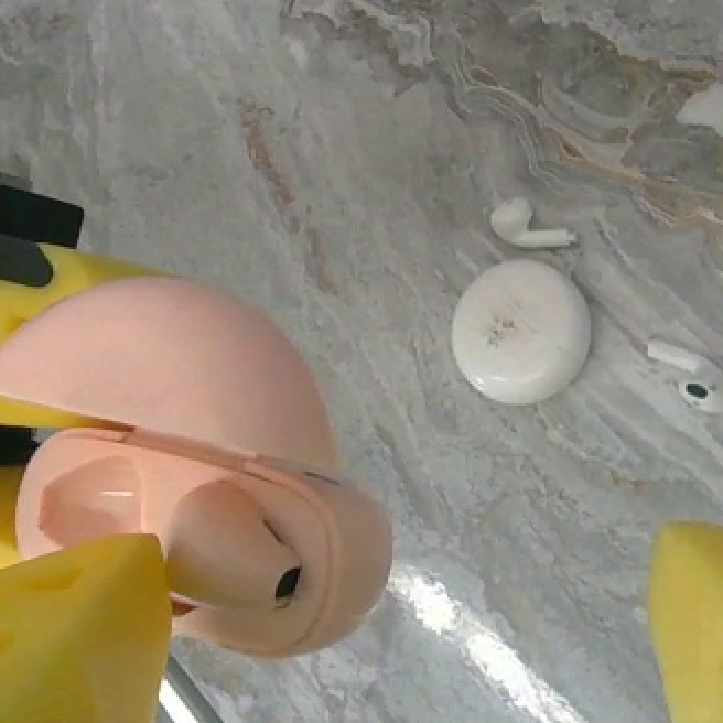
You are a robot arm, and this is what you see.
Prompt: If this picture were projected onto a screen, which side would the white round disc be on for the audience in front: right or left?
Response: right

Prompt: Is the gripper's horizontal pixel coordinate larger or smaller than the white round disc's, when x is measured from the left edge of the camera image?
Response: smaller

